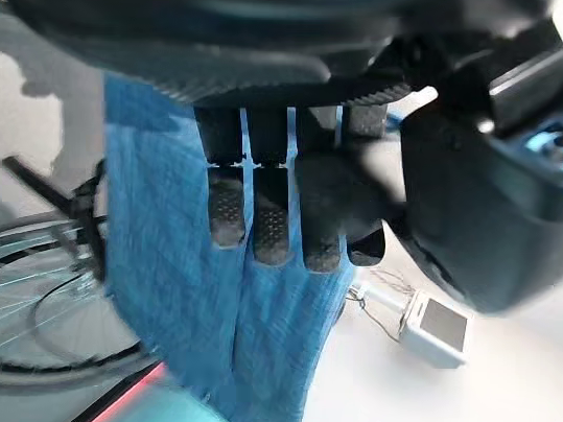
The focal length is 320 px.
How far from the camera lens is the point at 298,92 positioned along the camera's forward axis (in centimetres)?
8.3

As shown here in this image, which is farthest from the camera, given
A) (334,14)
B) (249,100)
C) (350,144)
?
(350,144)

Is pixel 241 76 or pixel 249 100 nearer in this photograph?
pixel 241 76

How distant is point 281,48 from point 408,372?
1551 millimetres

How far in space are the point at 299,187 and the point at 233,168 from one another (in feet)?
0.099

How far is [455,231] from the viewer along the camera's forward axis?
7.5cm

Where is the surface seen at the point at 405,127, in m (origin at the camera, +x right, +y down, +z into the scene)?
(0.032, -0.021, 0.079)

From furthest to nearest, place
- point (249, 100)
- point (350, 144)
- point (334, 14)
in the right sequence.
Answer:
point (350, 144), point (249, 100), point (334, 14)

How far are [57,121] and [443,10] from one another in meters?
0.858

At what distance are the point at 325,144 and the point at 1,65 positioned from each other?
777 millimetres

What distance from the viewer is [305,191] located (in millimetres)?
120

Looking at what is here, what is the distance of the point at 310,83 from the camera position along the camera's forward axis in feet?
0.241

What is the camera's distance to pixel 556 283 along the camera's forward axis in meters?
0.070

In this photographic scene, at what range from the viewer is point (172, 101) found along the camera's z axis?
0.385 metres

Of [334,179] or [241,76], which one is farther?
[334,179]

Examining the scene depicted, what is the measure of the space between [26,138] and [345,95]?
82.1cm

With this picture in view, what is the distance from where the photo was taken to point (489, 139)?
0.058 m

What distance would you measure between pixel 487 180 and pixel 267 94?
0.187 ft

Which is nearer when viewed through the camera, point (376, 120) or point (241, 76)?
point (241, 76)

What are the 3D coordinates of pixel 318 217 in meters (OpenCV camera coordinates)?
(0.014, 0.003, 0.118)

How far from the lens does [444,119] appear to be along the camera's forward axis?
6.6 cm

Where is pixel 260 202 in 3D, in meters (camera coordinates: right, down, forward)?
(-0.008, -0.004, 0.129)

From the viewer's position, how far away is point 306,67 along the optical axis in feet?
0.212
